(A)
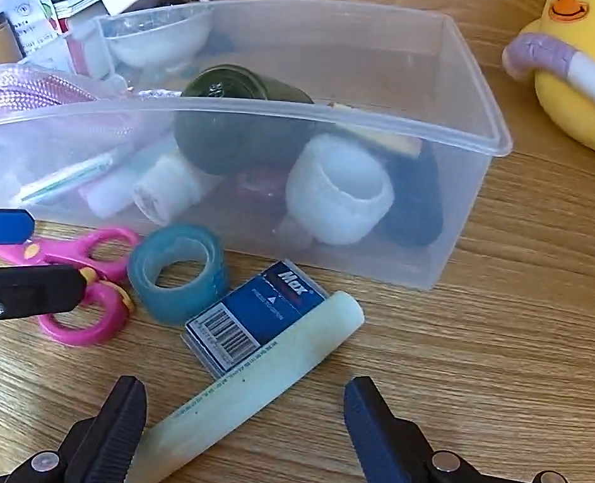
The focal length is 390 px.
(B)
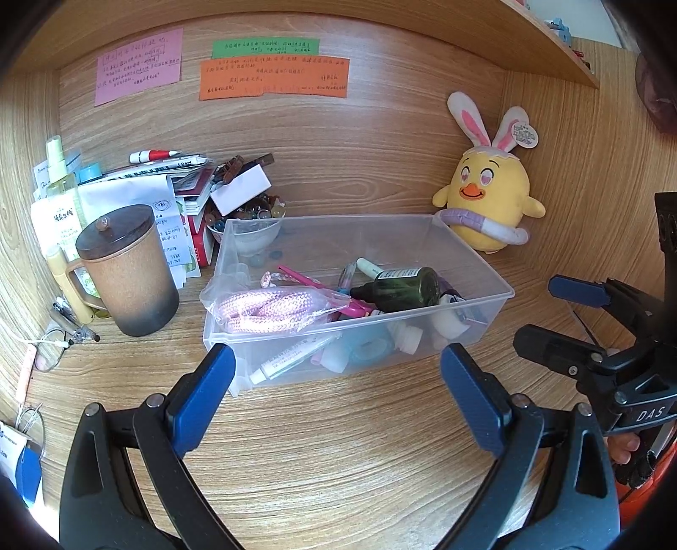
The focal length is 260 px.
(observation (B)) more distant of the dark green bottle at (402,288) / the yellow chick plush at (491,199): the yellow chick plush
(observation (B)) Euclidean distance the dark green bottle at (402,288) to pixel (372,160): 260 millimeters
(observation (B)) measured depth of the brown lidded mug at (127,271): 170 millimeters
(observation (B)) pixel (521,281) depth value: 345 millimeters
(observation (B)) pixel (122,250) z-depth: 159 millimeters
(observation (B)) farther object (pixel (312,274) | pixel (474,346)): pixel (312,274)
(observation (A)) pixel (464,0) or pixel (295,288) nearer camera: pixel (295,288)
